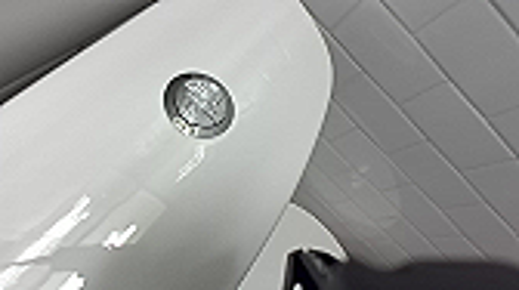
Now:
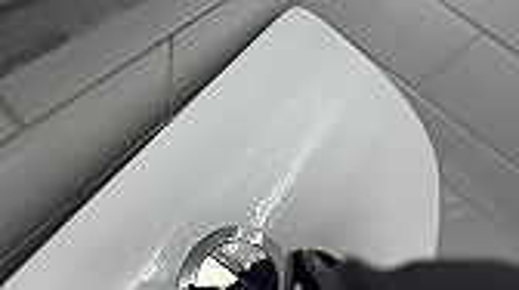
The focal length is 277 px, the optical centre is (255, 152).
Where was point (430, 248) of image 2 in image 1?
[319, 115]
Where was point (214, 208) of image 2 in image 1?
[185, 62]
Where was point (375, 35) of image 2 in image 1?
out of view
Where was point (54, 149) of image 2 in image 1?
out of view
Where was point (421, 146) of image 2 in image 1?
[323, 60]
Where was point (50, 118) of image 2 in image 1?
out of view
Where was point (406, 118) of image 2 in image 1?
[316, 41]
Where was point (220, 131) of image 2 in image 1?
[189, 18]
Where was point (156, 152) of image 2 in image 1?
[143, 21]
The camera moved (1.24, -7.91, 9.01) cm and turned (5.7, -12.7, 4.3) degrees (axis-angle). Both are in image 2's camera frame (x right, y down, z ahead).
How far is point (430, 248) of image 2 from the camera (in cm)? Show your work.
Same point in image 1: (319, 115)
Lens distortion: small
Without the rotation = (319, 115) rotated by (-5.7, 12.7, -4.3) degrees = (385, 134)
Shift in y = 134 − 248 = -114 px
Pixels from centre = 134 − 152 = -18 px
Depth = (focal length × move down − pixels from centre × move ahead) ÷ shift = (277 × (-7.91) − (-18) × 9.01) ÷ (-114) = (-2191.07 − (-162.18)) ÷ (-114) = -2028.89 ÷ (-114) = 17.8 cm
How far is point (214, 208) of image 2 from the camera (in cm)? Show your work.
Same point in image 1: (185, 62)
Lens distortion: small
Without the rotation = (185, 62) rotated by (-5.7, 12.7, -4.3) degrees = (244, 97)
Shift in y = 97 − 208 = -111 px
Pixels from centre = 97 − 152 = -55 px
Depth = (focal length × move down − pixels from centre × move ahead) ÷ shift = (277 × (-7.91) − (-55) × 9.01) ÷ (-111) = (-2191.07 − (-495.55)) ÷ (-111) = -1695.52 ÷ (-111) = 15.3 cm
